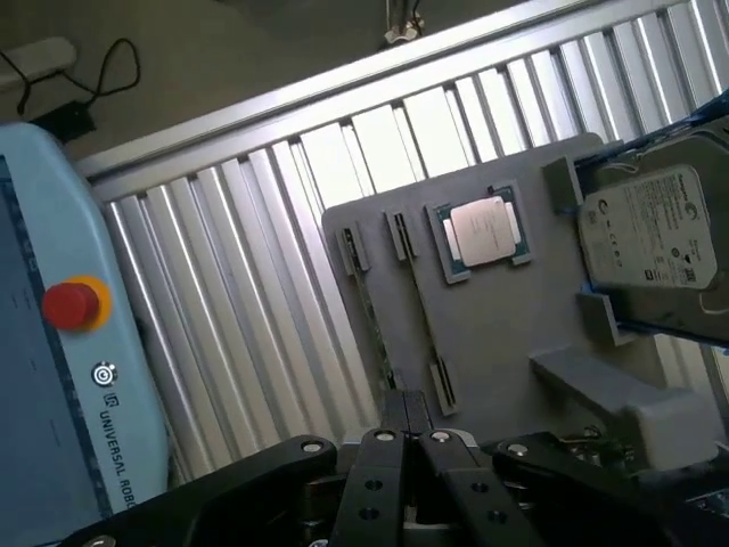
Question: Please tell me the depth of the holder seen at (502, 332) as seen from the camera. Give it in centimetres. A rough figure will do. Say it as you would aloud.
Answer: thirty-two centimetres

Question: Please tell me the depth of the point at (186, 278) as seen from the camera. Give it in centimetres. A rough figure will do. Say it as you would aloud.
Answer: thirty-three centimetres

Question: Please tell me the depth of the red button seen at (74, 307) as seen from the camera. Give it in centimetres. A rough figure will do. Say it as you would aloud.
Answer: twenty-seven centimetres

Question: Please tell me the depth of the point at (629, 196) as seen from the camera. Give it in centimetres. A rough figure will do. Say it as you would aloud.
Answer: twenty-five centimetres

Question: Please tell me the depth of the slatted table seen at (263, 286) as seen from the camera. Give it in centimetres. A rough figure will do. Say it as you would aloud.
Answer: thirty-three centimetres

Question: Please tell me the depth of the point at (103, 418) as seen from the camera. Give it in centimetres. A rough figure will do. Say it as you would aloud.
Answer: thirty centimetres

